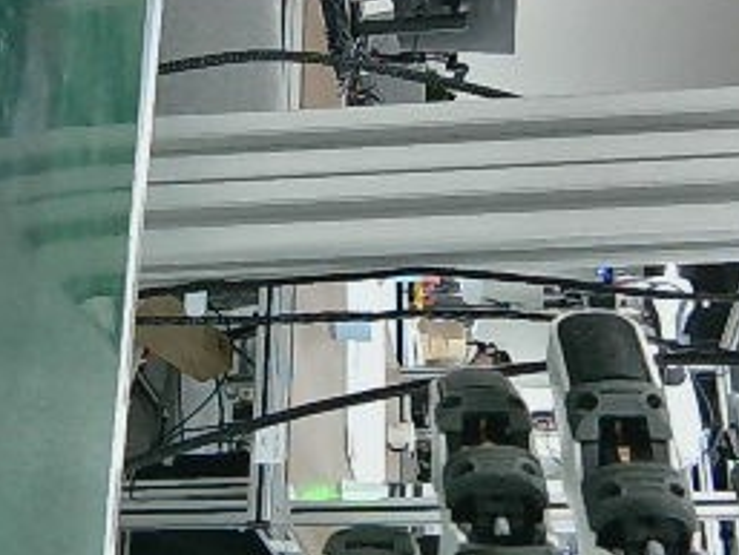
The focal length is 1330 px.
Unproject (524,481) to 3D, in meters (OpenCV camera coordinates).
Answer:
(0.027, 0.036, 0.236)

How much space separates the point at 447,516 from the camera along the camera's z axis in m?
0.236

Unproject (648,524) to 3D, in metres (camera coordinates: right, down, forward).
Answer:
(0.044, 0.039, 0.212)

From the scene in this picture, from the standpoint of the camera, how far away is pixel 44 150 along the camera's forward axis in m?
0.269

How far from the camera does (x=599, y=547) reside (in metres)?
0.211

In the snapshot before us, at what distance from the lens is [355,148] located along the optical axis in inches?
19.66

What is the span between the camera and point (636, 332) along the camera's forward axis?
0.255 metres

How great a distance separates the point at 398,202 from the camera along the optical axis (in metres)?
0.491

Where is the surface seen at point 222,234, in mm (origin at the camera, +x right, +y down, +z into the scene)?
(-55, -16, 497)

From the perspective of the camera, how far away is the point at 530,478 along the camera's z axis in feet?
0.782

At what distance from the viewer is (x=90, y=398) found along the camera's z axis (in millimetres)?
304

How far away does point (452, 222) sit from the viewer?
0.488 metres
